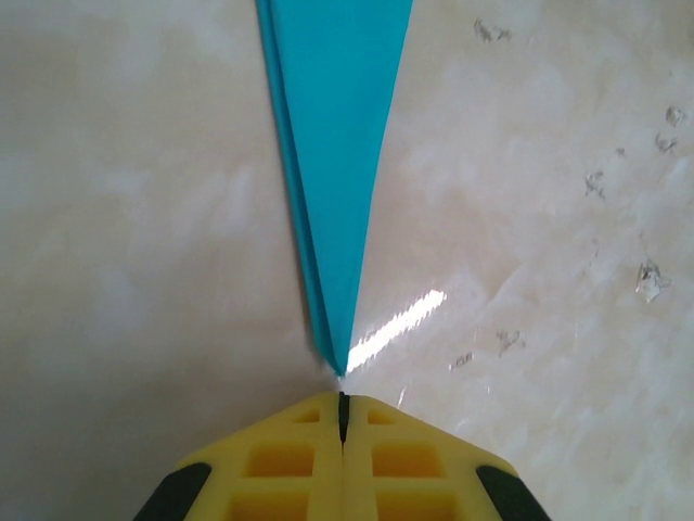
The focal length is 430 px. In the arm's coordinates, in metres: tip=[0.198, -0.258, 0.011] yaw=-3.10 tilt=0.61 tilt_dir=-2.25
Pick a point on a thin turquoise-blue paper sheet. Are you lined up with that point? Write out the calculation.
Thin turquoise-blue paper sheet: at (333, 51)
Where the gripper would land, going straight down: (338, 415)
Gap right in the picture ≈ -0.003 m
Gap up in the picture ≈ 0.080 m
Picture right, in the arm's axes = (cos(yaw), sin(yaw)) = (cos(-3.10), sin(-3.10)) = (-0.999, -0.042)
Picture up, in the arm's axes = (-sin(yaw), cos(yaw)) = (0.042, -0.999)
Move = gap right * picture right + gap up * picture up = -0.003 * (-0.999, -0.042) + 0.080 * (0.042, -0.999) = (0.006, -0.080) m
Target = tip + move = (0.198, -0.258) + (0.006, -0.080) = (0.204, -0.338) m
Length of the move = sqrt(0.006^2 + (-0.080)^2) = 0.080 m
Lined up (within 0.02 m)? 0.080 >= 0.02, so no
